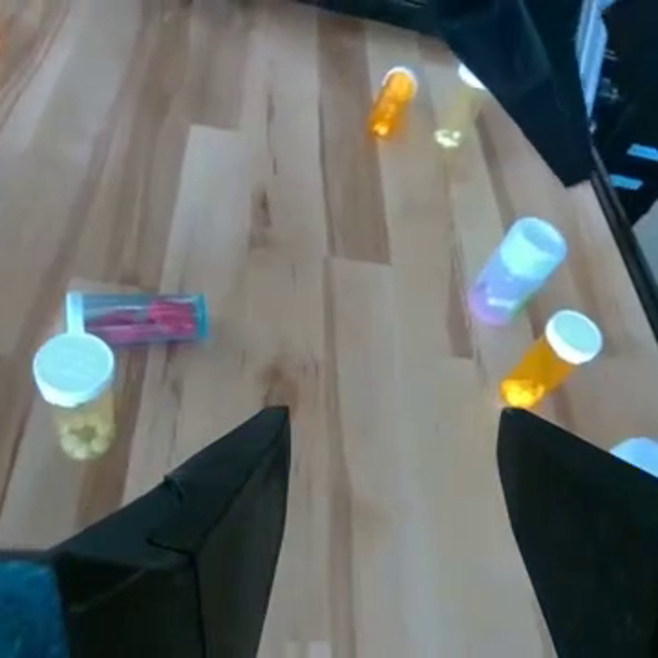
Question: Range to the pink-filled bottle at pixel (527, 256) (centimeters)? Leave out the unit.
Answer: 32.3

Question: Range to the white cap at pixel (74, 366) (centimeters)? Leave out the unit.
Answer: 21.1

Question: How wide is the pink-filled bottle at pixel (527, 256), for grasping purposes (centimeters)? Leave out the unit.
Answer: 3.2

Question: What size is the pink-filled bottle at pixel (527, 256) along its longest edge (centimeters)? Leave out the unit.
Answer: 7.0

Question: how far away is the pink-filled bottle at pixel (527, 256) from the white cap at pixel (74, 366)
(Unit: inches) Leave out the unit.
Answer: 9.1

